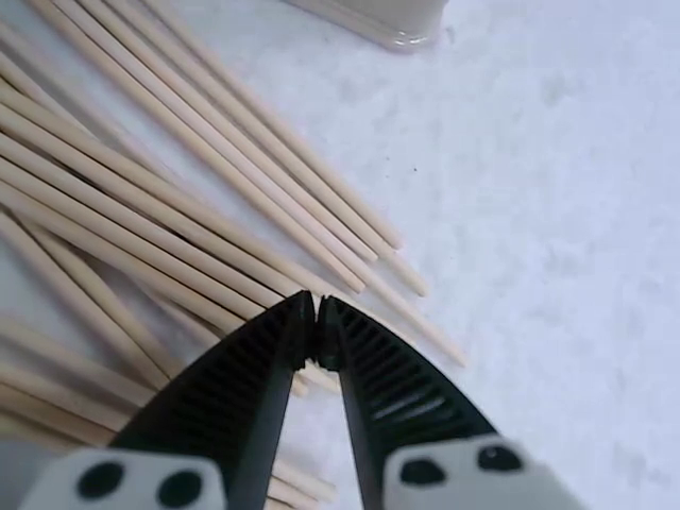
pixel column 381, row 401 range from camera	9 centimetres
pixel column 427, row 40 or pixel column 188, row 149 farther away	Pixel column 427, row 40
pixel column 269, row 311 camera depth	12 centimetres
